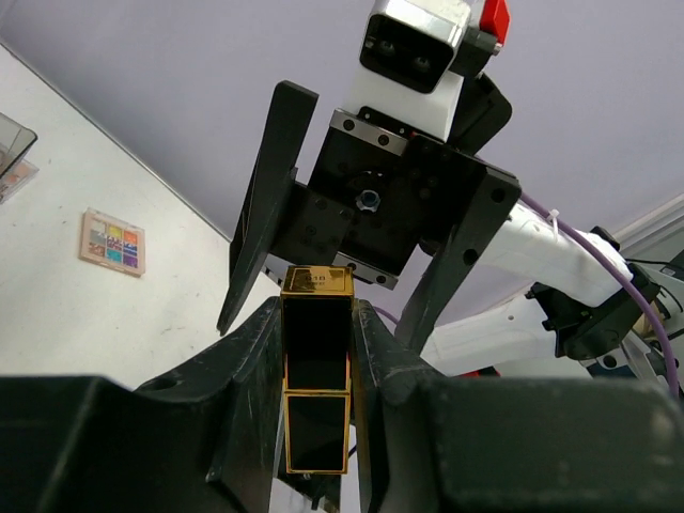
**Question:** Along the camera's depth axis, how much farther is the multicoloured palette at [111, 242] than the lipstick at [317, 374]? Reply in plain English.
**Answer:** The difference in camera distance, the multicoloured palette at [111, 242] minus the lipstick at [317, 374], is 35 cm.

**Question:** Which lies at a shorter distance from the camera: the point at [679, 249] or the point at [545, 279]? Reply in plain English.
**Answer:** Comparing how far the point at [679, 249] and the point at [545, 279] are from the camera, the nearer is the point at [545, 279].

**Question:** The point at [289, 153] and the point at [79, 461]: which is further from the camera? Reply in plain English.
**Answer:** Depth comparison of the point at [289, 153] and the point at [79, 461]: the farther is the point at [289, 153].

